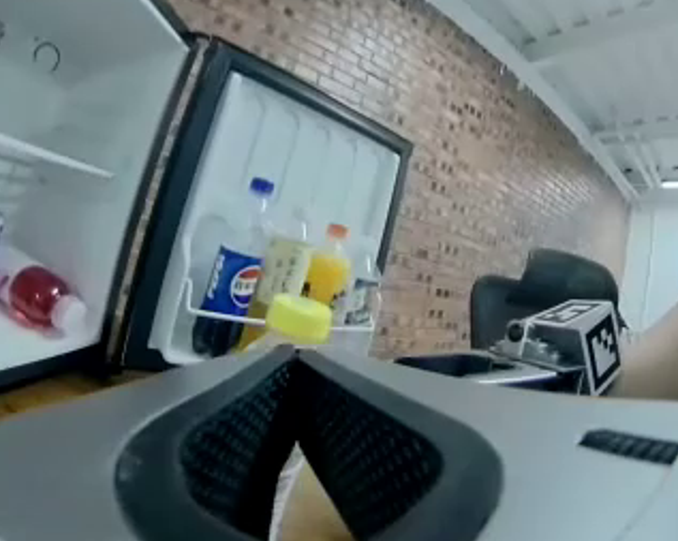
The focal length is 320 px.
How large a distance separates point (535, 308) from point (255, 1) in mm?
1549

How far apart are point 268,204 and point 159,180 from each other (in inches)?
6.12

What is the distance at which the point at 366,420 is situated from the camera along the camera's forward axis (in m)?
0.084

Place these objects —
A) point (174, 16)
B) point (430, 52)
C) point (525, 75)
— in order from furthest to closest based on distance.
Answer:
point (525, 75) → point (430, 52) → point (174, 16)

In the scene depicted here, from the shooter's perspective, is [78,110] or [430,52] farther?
[430,52]

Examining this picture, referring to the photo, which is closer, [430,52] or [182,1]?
[182,1]

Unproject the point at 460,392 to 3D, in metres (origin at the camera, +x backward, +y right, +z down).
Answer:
(-0.087, 0.032, 0.033)

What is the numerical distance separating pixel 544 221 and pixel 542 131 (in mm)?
756

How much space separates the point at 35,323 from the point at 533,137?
3028 millimetres

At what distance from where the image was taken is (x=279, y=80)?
0.417 m

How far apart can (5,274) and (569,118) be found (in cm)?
391.8

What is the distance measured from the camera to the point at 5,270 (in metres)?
0.287

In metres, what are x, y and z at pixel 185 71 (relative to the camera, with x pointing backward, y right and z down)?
(-0.349, -0.208, -0.265)

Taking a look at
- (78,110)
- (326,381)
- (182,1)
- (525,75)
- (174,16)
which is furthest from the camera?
(525,75)

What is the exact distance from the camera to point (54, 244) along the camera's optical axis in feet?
1.184

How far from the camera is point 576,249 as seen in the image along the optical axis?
10.117 ft

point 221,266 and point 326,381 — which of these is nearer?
point 326,381

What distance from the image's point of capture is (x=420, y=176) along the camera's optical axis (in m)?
1.713

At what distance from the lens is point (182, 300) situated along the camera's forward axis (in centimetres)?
37.9

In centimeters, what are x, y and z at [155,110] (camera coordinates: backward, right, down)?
(-34.8, -24.4, -20.6)

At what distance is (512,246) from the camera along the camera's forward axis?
2360 mm

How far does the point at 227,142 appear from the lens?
1.297 ft

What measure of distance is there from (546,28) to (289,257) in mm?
2992
